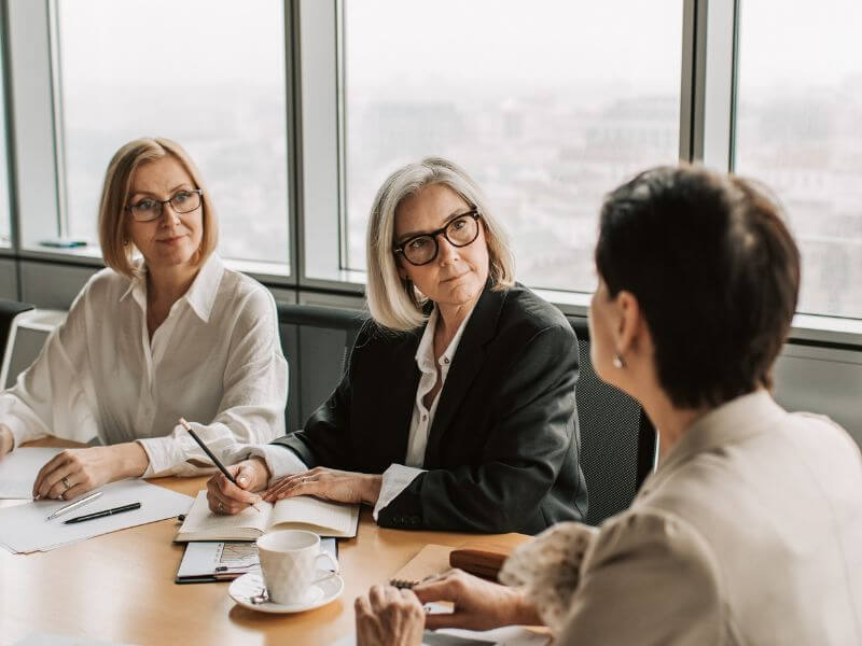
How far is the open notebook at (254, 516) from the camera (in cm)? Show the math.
Edge pixels: (184, 516), (358, 513)
Actual size parallel to the image plane ≈ 29.6 cm
Size in pixels = √((358 − 184)² + (516 − 513)²) = 174 px
Focal length ≈ 1000 px
Depth = focal length × actual size / size in pixels = 1000 × 29.6 / 174 = 170.1 cm
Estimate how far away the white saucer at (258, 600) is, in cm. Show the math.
Edge pixels: (227, 591), (342, 593)
Actual size parallel to the image plane ≈ 16.5 cm
Size in pixels = √((342 − 227)² + (593 − 591)²) = 115 px
Depth = focal length × actual size / size in pixels = 1000 × 16.5 / 115 = 143.5 cm
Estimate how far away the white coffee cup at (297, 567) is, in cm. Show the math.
Edge pixels: (259, 567), (338, 567)
Actual size parallel to the image plane ≈ 10.9 cm
Size in pixels = 338 − 259 = 79 px
Depth = focal length × actual size / size in pixels = 1000 × 10.9 / 79 = 138.0 cm
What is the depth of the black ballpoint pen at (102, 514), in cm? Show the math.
Edge pixels: (63, 523), (141, 504)
Actual size parallel to the image plane ≈ 14.2 cm
Size in pixels = √((141 − 63)² + (523 − 504)²) = 80 px
Depth = focal length × actual size / size in pixels = 1000 × 14.2 / 80 = 177.5 cm
